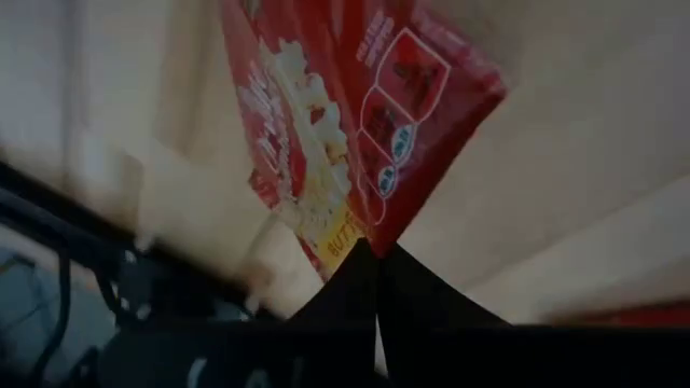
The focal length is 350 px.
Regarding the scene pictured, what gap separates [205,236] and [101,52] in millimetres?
135

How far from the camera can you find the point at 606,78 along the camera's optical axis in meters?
0.13

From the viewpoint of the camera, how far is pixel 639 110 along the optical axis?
0.14 meters

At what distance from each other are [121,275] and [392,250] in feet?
0.98

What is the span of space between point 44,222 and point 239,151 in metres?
0.21

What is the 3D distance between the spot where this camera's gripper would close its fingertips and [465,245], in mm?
109

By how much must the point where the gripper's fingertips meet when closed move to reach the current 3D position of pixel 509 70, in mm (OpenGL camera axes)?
(54, 70, -29)

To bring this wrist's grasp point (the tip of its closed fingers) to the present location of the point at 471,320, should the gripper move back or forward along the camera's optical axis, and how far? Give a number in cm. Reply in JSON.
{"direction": "back", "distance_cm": 5.0}

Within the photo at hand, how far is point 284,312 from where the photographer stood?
30.1cm

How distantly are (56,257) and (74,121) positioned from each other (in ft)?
0.55

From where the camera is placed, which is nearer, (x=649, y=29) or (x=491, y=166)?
(x=649, y=29)

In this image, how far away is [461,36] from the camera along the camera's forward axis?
0.14 m

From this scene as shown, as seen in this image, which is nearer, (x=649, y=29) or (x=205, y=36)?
(x=649, y=29)

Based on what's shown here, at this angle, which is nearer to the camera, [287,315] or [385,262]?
[385,262]

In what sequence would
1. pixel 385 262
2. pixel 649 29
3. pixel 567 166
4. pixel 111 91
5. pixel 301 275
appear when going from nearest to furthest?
pixel 385 262, pixel 649 29, pixel 567 166, pixel 111 91, pixel 301 275

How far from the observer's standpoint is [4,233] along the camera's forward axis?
0.31 m

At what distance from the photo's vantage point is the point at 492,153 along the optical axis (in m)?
0.16

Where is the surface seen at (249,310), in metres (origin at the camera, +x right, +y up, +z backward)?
(-0.086, -0.099, -0.305)

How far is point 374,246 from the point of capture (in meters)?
0.10

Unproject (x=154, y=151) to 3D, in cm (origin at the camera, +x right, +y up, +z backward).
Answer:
(-12.2, 2.9, -21.9)

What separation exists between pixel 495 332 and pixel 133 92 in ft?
0.72

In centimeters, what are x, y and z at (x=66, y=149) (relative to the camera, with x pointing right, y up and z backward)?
(-19.6, 3.4, -24.1)

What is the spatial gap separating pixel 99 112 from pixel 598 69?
0.26m

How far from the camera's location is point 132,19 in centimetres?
16.7

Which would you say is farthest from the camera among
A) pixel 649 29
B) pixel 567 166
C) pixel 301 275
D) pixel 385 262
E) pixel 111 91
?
pixel 301 275

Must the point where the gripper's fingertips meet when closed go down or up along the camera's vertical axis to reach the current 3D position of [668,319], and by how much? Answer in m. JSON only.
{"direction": "down", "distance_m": 0.050}

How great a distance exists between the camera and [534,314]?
0.731ft
